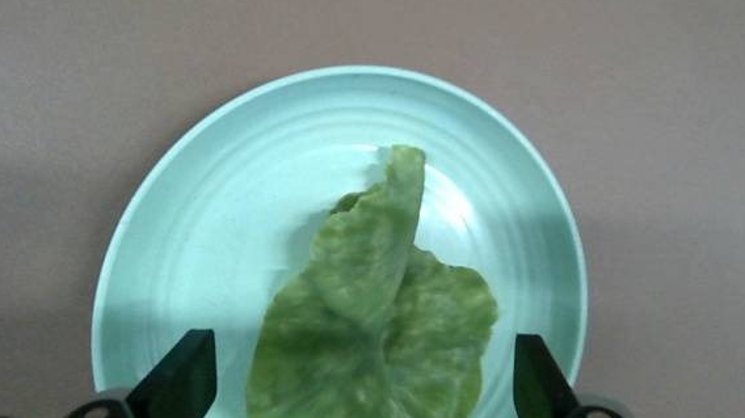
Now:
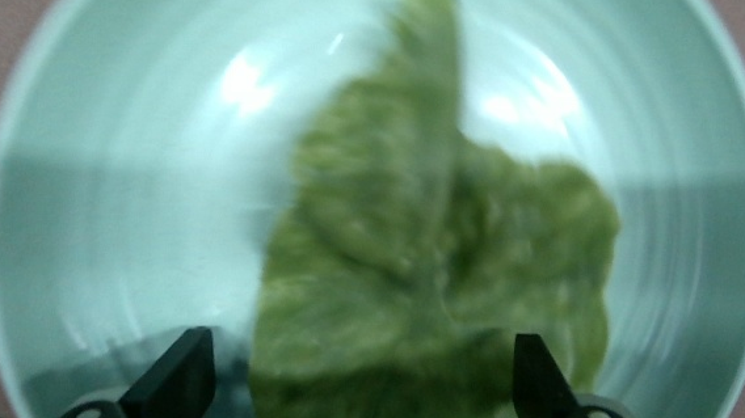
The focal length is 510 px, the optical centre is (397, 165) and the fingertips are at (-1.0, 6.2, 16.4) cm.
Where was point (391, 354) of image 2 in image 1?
[343, 382]
